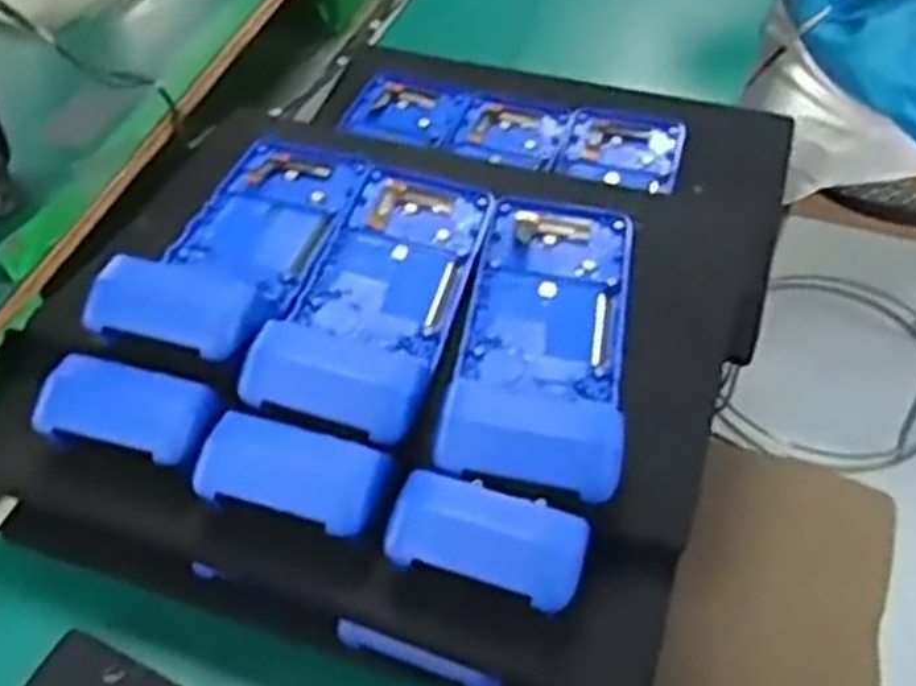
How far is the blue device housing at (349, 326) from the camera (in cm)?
55.7
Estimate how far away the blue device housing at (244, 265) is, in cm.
58.4
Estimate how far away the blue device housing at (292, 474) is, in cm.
45.9
